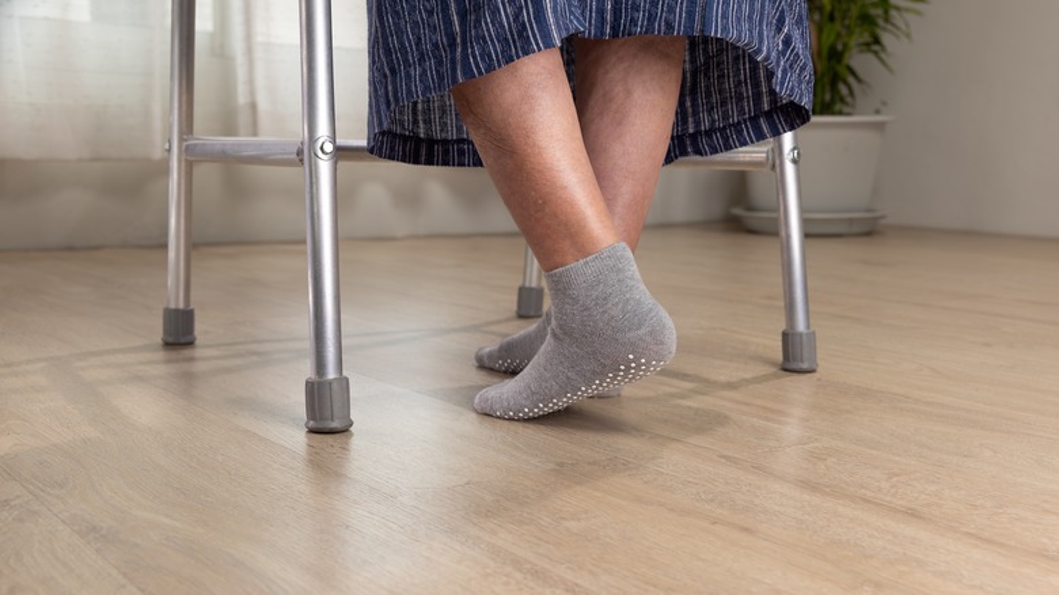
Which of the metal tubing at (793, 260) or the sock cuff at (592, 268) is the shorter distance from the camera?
The sock cuff
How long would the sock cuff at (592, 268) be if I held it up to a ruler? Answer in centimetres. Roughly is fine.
8cm
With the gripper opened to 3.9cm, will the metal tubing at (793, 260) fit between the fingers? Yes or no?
Yes
